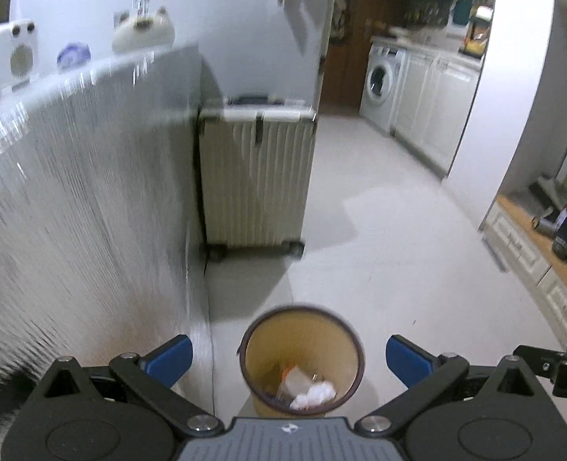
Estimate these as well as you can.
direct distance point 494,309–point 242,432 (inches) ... 52
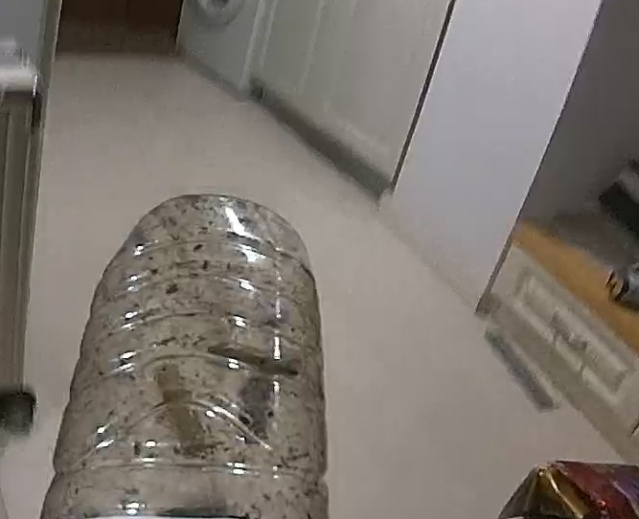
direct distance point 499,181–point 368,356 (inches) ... 22
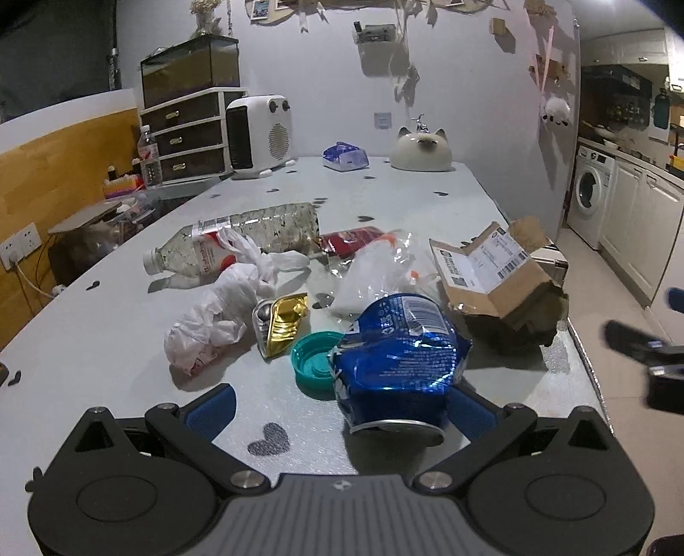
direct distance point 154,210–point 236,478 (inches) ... 39
